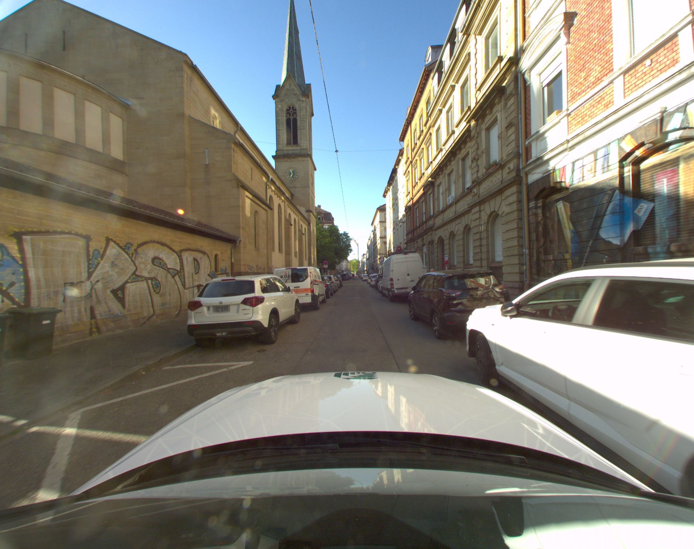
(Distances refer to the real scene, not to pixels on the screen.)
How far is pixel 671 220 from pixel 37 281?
12738mm

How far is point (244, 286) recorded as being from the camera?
216 inches

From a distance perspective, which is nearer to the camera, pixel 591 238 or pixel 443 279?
pixel 443 279

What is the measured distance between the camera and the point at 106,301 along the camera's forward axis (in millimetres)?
6801

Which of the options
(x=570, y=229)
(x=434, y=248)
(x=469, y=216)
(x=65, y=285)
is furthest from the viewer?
(x=434, y=248)

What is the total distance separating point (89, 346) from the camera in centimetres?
565

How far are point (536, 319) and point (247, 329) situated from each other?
4.90 m

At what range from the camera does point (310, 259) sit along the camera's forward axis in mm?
37101

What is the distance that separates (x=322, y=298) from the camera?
1358 cm

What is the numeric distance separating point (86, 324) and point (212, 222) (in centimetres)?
874

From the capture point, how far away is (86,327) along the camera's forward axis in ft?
20.6

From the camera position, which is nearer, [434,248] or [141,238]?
[141,238]

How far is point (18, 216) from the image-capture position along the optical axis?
5036mm

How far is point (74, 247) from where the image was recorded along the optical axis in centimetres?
604

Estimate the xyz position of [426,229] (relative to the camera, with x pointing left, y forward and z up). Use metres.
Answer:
(-5.78, 20.14, 3.30)

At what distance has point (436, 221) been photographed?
18.4 meters

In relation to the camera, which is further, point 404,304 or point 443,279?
point 404,304

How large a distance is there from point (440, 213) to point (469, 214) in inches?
175

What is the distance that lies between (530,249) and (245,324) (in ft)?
29.5

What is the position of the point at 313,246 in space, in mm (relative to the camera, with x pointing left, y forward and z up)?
(5724, 39218, 3942)

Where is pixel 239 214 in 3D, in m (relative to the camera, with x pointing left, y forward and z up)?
(6.07, 14.07, 3.13)

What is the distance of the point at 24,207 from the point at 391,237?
38.2 meters

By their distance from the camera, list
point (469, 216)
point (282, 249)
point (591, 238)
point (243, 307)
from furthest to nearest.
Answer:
point (282, 249) → point (469, 216) → point (591, 238) → point (243, 307)
